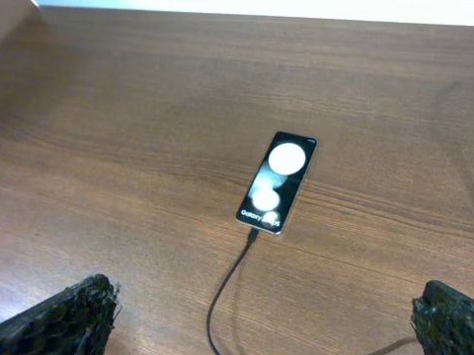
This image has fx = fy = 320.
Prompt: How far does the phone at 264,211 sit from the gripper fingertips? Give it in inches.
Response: 14.3 in

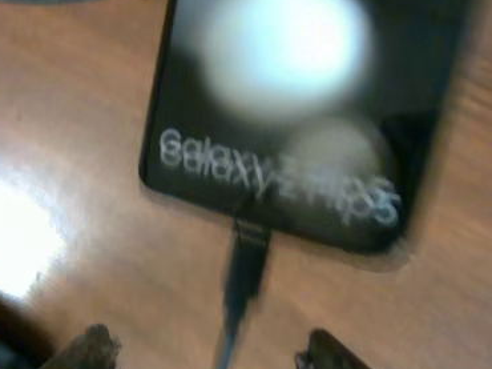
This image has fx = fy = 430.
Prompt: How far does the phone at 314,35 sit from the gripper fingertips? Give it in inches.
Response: 2.9 in

